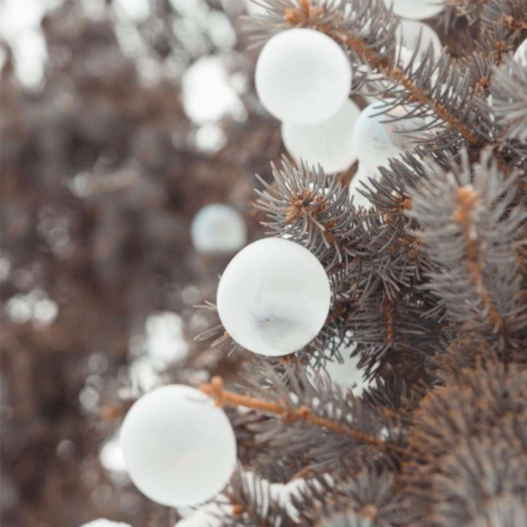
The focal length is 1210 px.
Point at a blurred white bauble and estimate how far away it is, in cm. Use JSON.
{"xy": [178, 446], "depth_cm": 65.0}
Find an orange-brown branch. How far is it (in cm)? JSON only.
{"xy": [288, 413], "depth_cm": 64.0}
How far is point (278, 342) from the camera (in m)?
0.710
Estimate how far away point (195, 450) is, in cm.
65.0
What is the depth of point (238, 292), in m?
0.696
